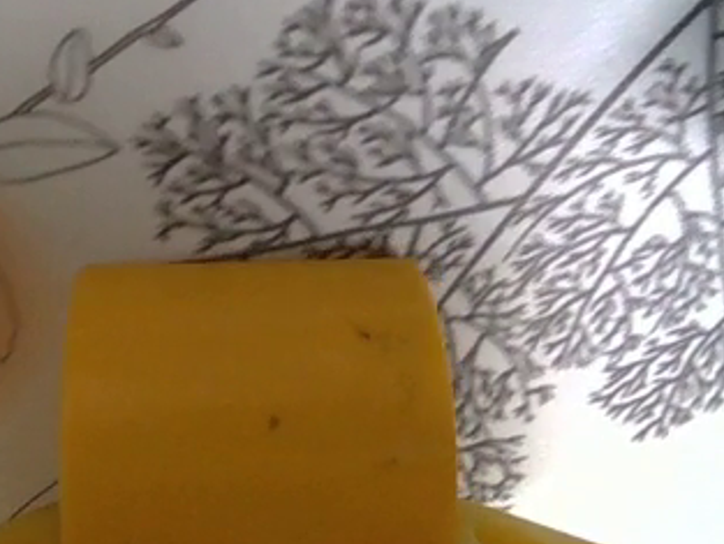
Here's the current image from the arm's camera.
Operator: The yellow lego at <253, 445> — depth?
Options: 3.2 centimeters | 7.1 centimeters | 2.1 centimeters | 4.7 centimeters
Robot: 7.1 centimeters
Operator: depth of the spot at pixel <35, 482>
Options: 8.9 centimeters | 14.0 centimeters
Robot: 8.9 centimeters
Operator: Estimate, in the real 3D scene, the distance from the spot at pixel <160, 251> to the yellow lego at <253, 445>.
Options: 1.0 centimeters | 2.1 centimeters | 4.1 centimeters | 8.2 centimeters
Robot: 2.1 centimeters
